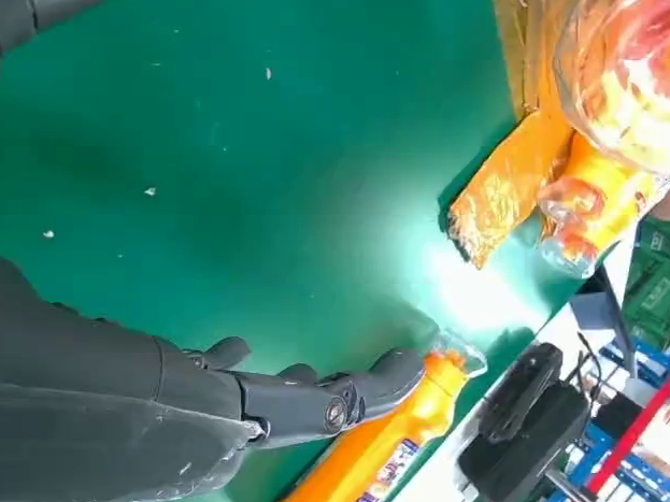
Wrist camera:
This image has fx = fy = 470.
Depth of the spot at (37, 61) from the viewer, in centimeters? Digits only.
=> 17.4
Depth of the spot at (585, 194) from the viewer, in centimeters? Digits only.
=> 44.1
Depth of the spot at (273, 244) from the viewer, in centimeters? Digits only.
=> 30.6
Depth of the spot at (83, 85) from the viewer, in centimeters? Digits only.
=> 18.8
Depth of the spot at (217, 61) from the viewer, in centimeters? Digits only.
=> 22.1
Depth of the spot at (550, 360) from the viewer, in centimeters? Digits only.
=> 73.2
